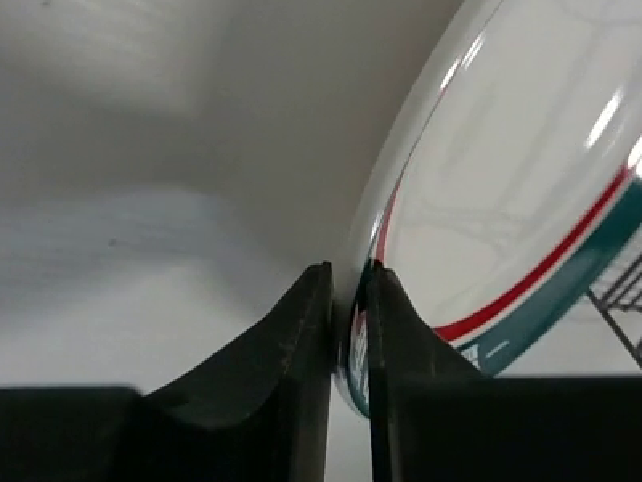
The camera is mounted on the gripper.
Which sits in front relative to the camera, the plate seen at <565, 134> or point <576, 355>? The plate seen at <565, 134>
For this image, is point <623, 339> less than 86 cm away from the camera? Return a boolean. True
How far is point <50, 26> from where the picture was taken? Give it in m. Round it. 0.10 m
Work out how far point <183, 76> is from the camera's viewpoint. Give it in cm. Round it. 12 cm
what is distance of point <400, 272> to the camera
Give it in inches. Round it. 8 in
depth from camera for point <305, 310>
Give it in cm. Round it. 11 cm
